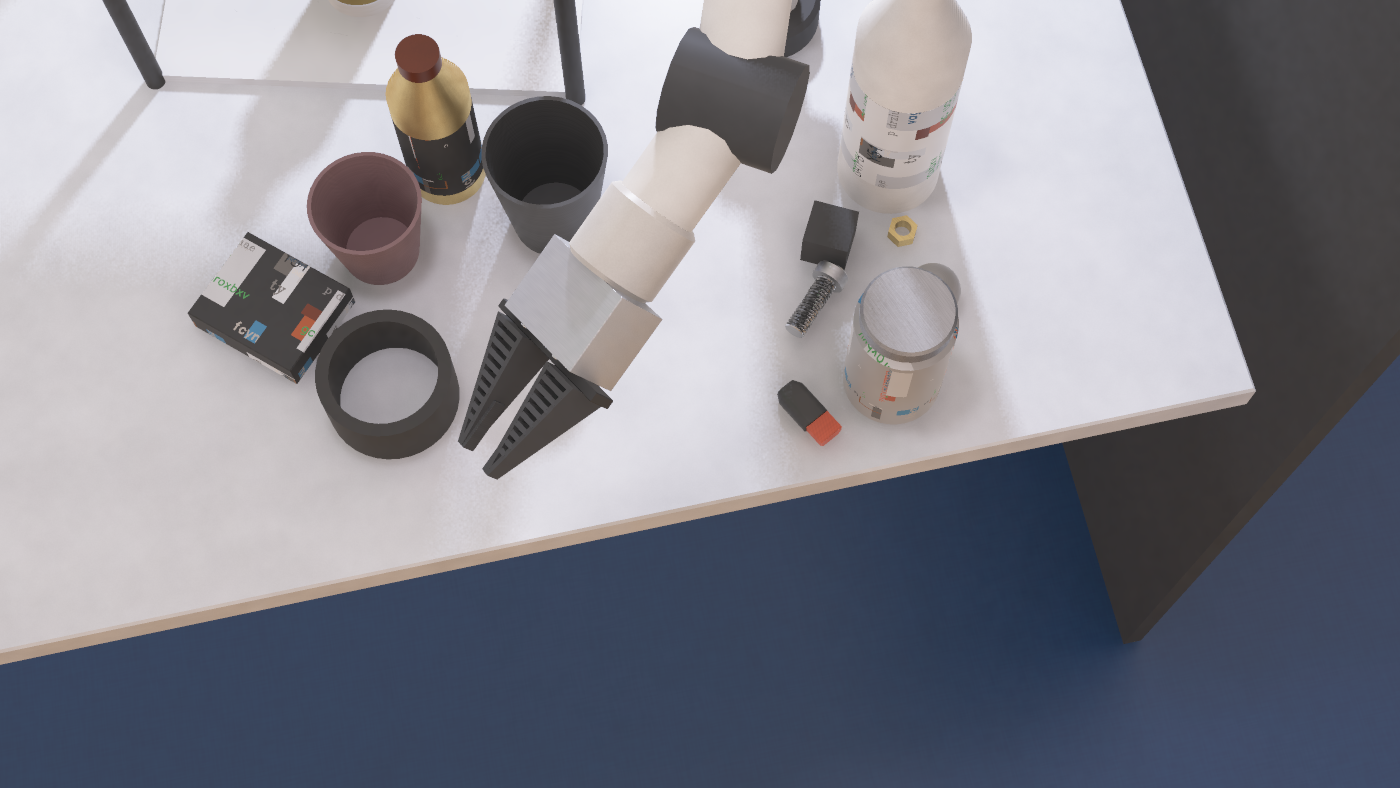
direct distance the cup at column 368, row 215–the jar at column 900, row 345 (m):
0.42
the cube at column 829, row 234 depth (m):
1.37
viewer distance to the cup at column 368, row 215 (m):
1.41
